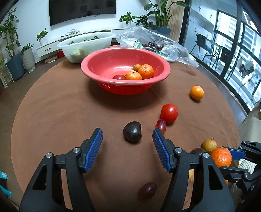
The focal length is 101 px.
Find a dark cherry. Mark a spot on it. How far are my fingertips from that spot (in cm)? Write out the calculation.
Where the fingertips would meet: at (127, 130), depth ≈ 13.1 cm
Dark cherry: at (132, 132), depth ≈ 13.3 cm
Forward = object depth - fingertip depth = 13.3 - 13.1 = 0.2 cm
Right of the fingertips ≈ 0.6 cm
Down from the fingertips ≈ 0.3 cm
Distance = √(forward² + right² + down²) = √(0.2² + 0.6² + 0.3²) = 0.7 cm
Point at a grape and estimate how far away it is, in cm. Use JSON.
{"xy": [161, 125], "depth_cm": 14.9}
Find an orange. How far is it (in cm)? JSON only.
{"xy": [196, 93], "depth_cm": 19.8}
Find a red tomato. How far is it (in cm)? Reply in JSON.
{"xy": [169, 112], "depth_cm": 15.4}
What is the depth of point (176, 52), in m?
0.330
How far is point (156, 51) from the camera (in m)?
0.291
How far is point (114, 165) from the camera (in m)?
0.120
